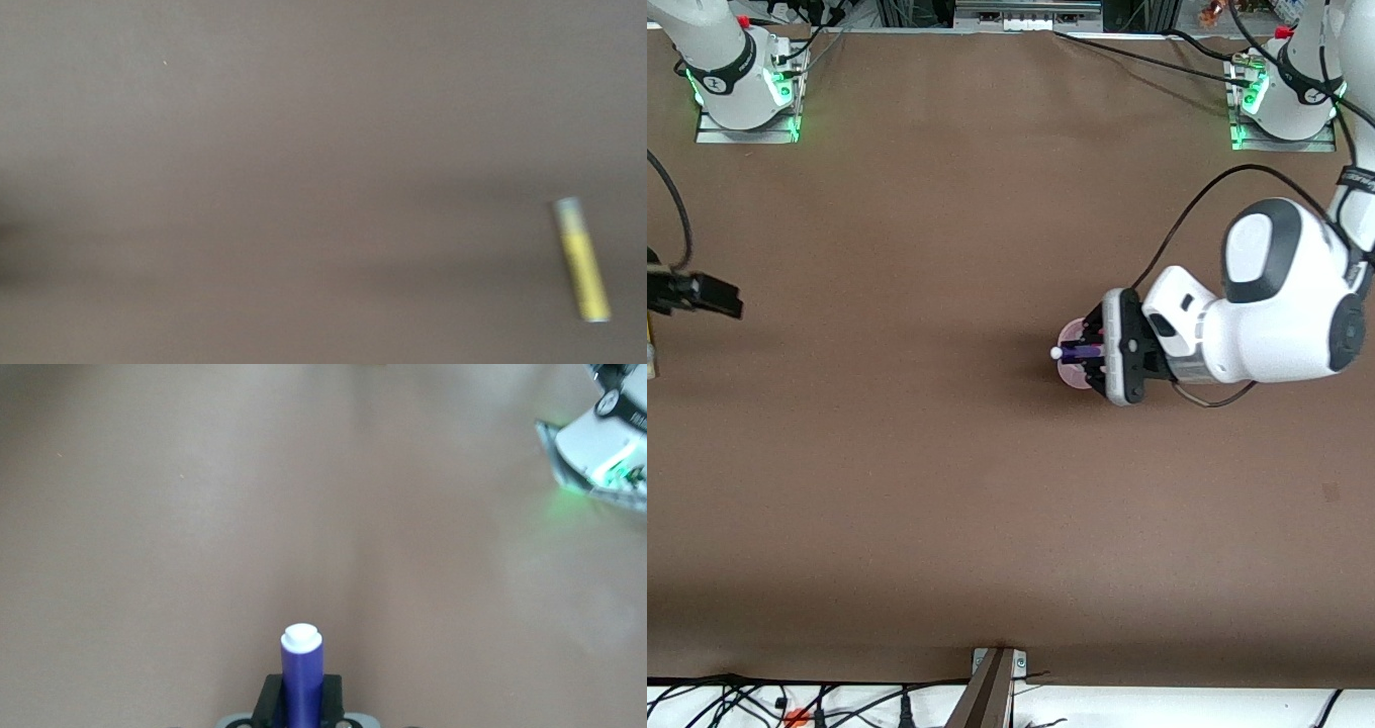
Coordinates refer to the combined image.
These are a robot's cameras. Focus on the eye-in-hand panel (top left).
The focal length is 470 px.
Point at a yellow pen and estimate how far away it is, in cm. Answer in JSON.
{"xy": [580, 260], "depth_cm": 45.0}
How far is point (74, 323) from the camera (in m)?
0.57
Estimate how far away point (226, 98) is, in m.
0.47
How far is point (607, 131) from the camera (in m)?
0.42
